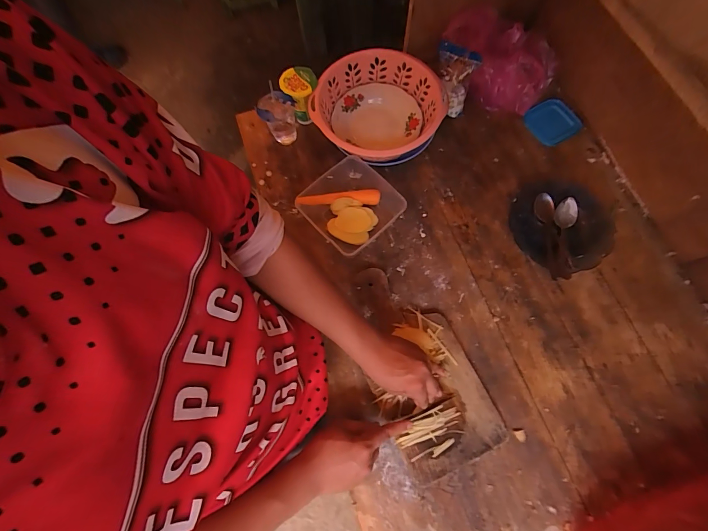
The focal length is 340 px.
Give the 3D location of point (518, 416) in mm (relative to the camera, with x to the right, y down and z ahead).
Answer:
(266, 244, 550)

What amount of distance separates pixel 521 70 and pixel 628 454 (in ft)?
2.28

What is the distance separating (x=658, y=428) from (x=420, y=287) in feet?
1.42

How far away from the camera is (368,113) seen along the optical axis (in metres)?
0.70

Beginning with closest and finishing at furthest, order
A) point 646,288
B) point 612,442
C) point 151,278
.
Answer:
point 151,278 < point 612,442 < point 646,288

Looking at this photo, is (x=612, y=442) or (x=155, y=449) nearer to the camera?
(x=155, y=449)

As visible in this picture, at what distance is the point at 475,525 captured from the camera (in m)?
0.51

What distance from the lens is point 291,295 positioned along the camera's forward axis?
16.57 inches

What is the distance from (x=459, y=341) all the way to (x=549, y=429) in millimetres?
191

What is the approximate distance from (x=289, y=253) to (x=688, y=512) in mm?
621

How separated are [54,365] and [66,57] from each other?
0.551ft

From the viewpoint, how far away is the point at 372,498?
52.0 cm

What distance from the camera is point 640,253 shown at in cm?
63.4

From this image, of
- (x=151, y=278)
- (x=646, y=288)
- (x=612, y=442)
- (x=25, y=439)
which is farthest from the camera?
(x=646, y=288)

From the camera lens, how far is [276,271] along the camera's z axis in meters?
0.41

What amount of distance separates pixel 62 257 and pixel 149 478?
0.502 ft

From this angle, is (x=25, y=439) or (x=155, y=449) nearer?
(x=25, y=439)

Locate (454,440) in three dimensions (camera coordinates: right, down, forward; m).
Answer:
(0.157, 0.273, 0.532)

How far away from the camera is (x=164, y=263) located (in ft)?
0.77

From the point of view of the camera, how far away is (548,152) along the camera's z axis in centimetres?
68.5

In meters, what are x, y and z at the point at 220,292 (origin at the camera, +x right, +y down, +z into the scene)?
(-0.111, 0.022, 0.282)

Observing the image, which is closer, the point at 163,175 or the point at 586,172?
the point at 163,175

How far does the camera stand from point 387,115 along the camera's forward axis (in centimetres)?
70.1
